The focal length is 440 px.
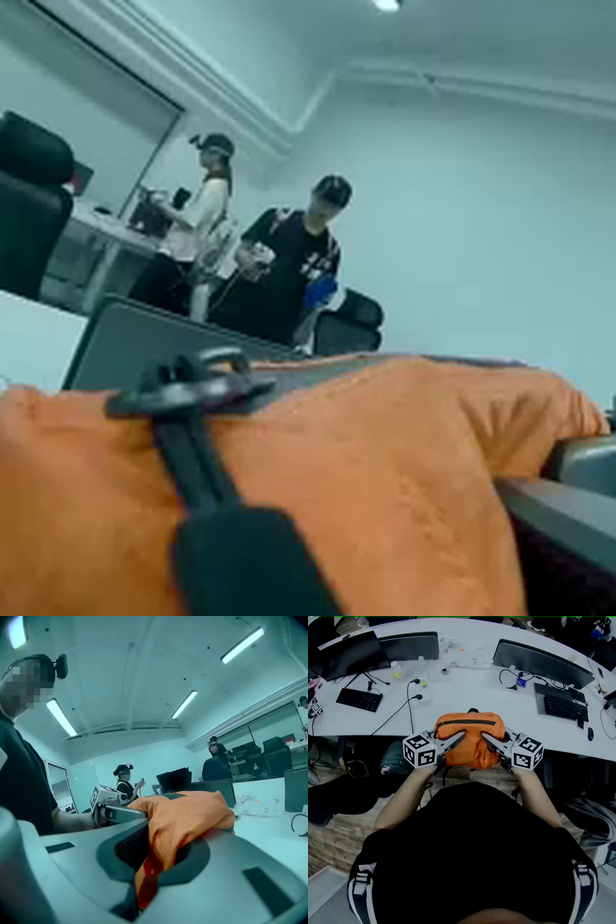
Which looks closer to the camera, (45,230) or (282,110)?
(45,230)

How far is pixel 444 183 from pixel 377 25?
1.471 meters

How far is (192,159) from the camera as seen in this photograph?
12.152ft

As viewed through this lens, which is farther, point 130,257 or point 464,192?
point 130,257

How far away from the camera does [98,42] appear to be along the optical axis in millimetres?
3005

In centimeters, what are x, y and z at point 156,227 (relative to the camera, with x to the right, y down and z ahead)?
(-120.8, -61.4, 359.5)

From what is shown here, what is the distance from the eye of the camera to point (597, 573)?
6.0cm

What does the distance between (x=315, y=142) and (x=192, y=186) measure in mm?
1091

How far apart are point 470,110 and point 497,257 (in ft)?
3.798

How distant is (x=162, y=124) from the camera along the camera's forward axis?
3652 mm

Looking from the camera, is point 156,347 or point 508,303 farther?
point 508,303

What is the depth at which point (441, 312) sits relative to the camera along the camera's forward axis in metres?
2.529

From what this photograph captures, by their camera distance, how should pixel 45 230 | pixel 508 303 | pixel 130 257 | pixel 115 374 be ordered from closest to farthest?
pixel 115 374, pixel 45 230, pixel 508 303, pixel 130 257

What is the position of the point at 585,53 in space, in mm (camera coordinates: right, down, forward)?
(1698, -1665, 2185)

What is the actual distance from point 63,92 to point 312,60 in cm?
195.8

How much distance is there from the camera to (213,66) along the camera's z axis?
2.925 m

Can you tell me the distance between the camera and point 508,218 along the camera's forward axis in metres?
2.403

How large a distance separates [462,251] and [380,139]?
1.181m

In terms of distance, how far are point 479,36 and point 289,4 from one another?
1.508 meters

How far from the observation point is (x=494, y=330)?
7.583ft

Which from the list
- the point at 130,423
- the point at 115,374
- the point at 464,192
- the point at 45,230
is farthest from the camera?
the point at 464,192

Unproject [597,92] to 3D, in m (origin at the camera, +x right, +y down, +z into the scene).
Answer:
(1.648, -1.298, 2.046)

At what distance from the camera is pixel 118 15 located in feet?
8.982
